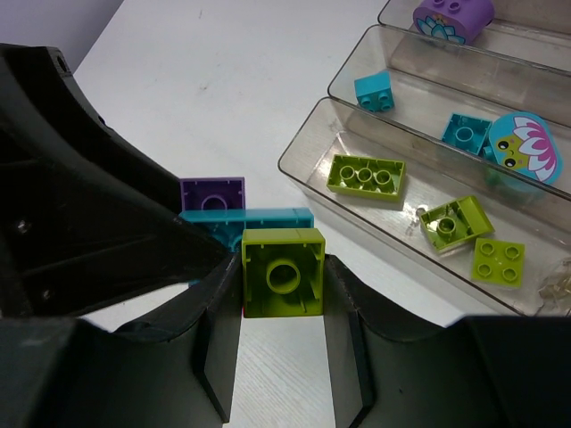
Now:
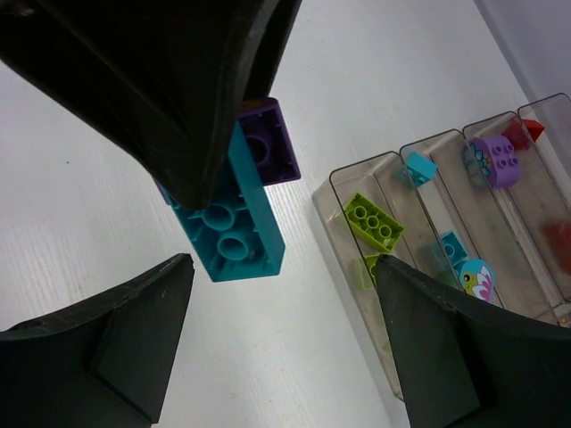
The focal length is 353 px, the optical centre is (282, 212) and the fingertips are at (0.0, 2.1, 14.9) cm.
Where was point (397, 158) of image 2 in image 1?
[333, 100]
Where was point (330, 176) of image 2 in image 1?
[280, 168]
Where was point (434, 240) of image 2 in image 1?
[433, 145]
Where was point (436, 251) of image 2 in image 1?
[446, 153]
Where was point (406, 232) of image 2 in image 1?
[409, 155]
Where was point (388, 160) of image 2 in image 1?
[333, 108]
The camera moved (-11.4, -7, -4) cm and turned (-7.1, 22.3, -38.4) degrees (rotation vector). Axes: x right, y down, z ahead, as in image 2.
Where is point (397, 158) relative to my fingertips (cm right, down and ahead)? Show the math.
In image 1: (333, 100)
Lens distortion: small
Corrected for the turn = (333, 100) rotated by (7.1, -22.3, 38.4) degrees = (279, 68)
Parallax in x = 279 - 397 = -118 px
Pixels from centre = 279 - 282 = -3 px
Depth = (focal length * move right - pixels from centre * move ahead) / parallax = (353 * (-11.4) - (-3) * (-4)) / (-118) = (-4024.2 - 12) / (-118) = -4036.2 / (-118) = 34.2 cm
Right of the camera = (x - centre x) * depth / focal length = (397 - 282) * 34.2 / 353 = 11.1 cm
Down from the camera = (y - centre y) * depth / focal length = (158 - 212) * 34.2 / 353 = -5.2 cm
From the fingertips = (right, down, depth) - fingertips = (11.1, -5.2, 34.2) - (0.0, 2.1, 14.9) = (11.1, -7.3, 19.3) cm
Between the fingers? no
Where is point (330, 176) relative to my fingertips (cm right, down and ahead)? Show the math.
In image 1: (280, 168)
Lens distortion: small
Corrected for the turn = (280, 168) rotated by (7.1, -22.3, 38.4) degrees = (191, 83)
Parallax in x = 191 - 330 = -139 px
Pixels from centre = 191 - 282 = -91 px
Depth = (focal length * move right - pixels from centre * move ahead) / parallax = (353 * (-11.4) - (-91) * (-4)) / (-139) = (-4024.2 - 364) / (-139) = -4388.2 / (-139) = 31.6 cm
Right of the camera = (x - centre x) * depth / focal length = (330 - 282) * 31.6 / 353 = 4.3 cm
Down from the camera = (y - centre y) * depth / focal length = (176 - 212) * 31.6 / 353 = -3.2 cm
From the fingertips = (right, down, depth) - fingertips = (4.3, -3.2, 31.6) - (0.0, 2.1, 14.9) = (4.3, -5.3, 16.7) cm
Between the fingers? no
